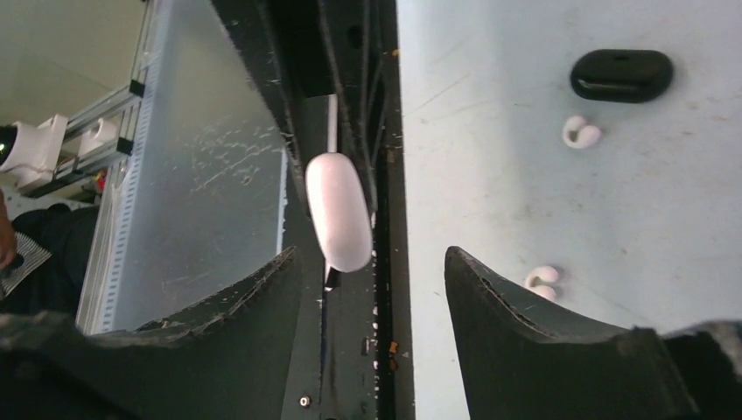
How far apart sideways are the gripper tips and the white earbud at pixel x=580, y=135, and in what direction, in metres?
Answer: Right 0.159 metres.
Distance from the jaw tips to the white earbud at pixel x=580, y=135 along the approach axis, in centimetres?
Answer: Roughly 14.6 centimetres.
